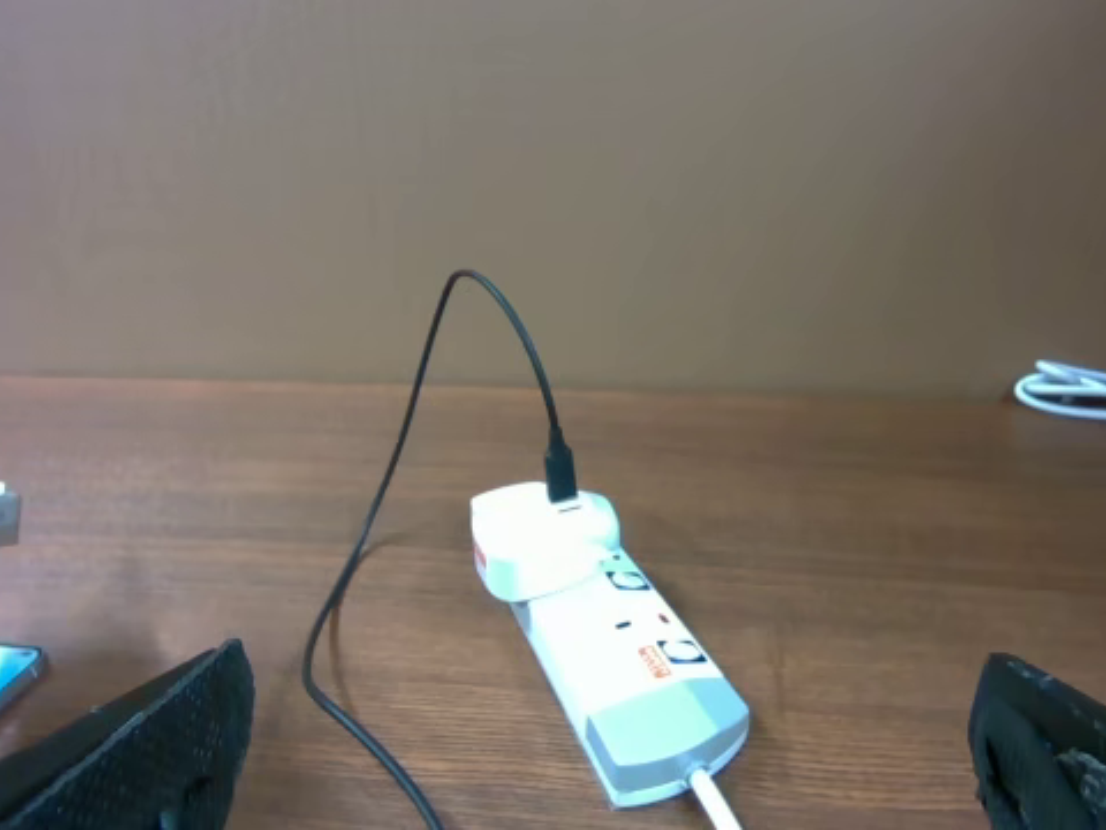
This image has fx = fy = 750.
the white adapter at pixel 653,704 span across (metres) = 0.065
